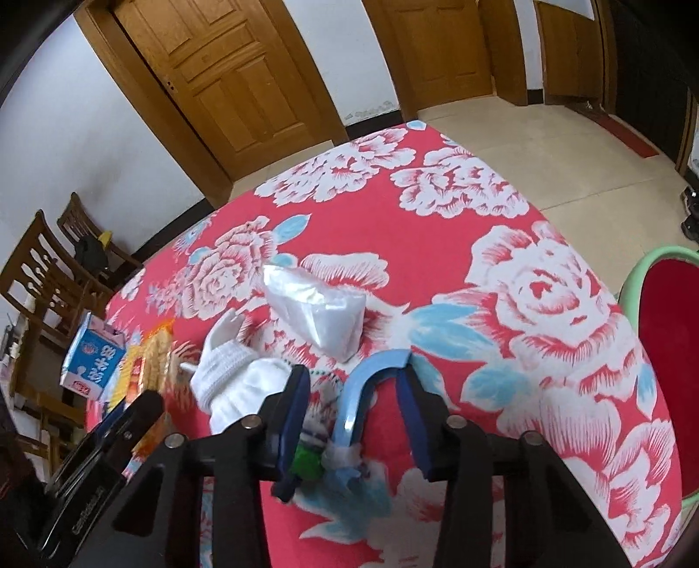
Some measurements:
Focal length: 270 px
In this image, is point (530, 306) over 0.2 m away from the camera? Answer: no
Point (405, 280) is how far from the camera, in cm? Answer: I'd estimate 15.8 cm.
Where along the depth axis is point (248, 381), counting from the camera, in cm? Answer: 12.5 cm from the camera.
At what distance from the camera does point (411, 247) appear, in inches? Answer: Around 6.6 in.
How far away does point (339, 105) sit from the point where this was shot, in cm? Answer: Close to 120.0 cm.
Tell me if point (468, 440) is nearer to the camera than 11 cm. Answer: yes
